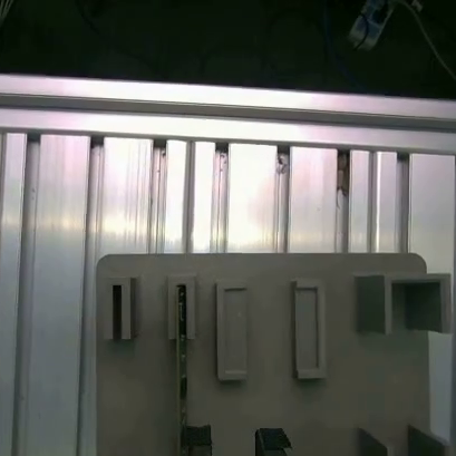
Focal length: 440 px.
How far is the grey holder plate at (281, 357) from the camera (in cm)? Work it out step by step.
Physical span ≈ 20.5 cm
Edges: (97, 394), (428, 394)
Span in the image = 428 - 97 = 331 px
Depth = focal length × physical span / span in the image = 440 × 20.5 / 331 = 27.3 cm
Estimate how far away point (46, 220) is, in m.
0.277
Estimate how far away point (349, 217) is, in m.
0.285
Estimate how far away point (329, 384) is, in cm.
27.1
